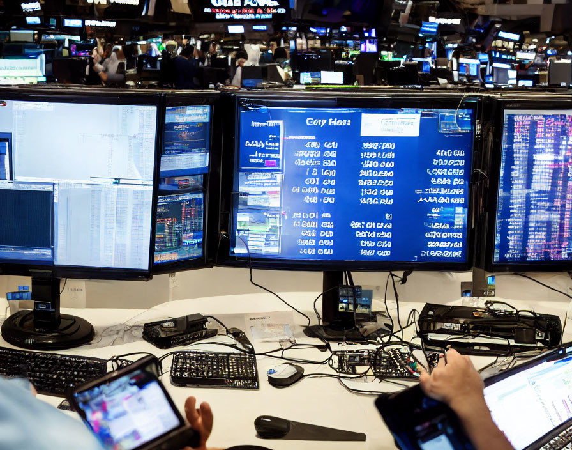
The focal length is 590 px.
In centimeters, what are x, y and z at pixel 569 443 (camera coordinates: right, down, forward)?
(61, 47, 126)

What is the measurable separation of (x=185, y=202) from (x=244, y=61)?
28.0 ft

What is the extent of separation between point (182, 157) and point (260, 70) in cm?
254

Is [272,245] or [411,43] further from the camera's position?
[411,43]

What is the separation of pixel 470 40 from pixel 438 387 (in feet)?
47.0

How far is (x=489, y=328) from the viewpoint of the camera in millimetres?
1690

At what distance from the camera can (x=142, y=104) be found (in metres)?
1.53

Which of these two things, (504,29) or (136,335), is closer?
(136,335)

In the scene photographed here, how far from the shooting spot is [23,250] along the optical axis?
1598 millimetres

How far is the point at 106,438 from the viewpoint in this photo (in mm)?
1012

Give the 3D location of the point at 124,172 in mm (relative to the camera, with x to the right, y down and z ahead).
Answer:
(-429, -138, 1557)

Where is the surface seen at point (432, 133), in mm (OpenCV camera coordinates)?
(408, -253, 1630)

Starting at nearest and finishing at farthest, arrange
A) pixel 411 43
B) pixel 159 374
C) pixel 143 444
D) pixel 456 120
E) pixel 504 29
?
pixel 143 444 → pixel 159 374 → pixel 456 120 → pixel 411 43 → pixel 504 29

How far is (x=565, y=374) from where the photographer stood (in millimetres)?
1321

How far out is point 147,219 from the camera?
158cm

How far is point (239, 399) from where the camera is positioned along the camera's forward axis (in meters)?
1.38

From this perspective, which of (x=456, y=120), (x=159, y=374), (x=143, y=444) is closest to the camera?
(x=143, y=444)

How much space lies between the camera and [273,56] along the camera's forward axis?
10.1 metres

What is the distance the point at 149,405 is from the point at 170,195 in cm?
68

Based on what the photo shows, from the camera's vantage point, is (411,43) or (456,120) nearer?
(456,120)

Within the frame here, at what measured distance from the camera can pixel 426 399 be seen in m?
1.03

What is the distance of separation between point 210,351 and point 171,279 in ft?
1.37

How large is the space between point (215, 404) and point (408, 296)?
873 mm
